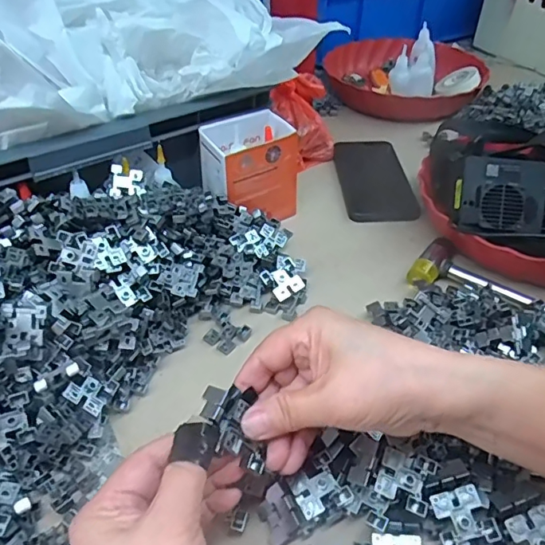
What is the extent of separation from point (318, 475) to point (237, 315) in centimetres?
17.8

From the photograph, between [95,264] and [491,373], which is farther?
[95,264]

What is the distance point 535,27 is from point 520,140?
18.10 inches

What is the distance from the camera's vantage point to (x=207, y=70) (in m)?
0.478

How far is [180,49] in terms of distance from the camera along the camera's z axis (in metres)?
0.501

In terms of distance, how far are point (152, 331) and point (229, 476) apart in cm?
17.1

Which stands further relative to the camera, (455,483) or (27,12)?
(27,12)

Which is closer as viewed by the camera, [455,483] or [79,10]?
[455,483]

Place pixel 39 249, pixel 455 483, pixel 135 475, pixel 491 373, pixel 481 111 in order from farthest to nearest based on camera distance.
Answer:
pixel 481 111 → pixel 39 249 → pixel 455 483 → pixel 491 373 → pixel 135 475

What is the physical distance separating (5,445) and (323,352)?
0.710ft

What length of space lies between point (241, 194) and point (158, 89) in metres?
0.135

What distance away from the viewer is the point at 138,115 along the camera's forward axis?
1.570 feet

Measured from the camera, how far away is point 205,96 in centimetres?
50.1

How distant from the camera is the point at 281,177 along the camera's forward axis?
521mm

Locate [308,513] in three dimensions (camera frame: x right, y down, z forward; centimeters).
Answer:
(2.1, 14.2, 29.7)

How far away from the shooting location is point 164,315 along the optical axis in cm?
41.3

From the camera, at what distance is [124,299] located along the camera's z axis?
400mm

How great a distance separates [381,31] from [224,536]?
0.917 m

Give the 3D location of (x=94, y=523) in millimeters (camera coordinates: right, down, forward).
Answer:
(-77, 109, 219)

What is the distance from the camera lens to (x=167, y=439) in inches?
10.10

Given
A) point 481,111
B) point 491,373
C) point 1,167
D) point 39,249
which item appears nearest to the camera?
point 491,373

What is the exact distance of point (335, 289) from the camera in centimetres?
47.3

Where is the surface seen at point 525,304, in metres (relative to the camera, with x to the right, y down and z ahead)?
(0.224, 0.029, 0.445)
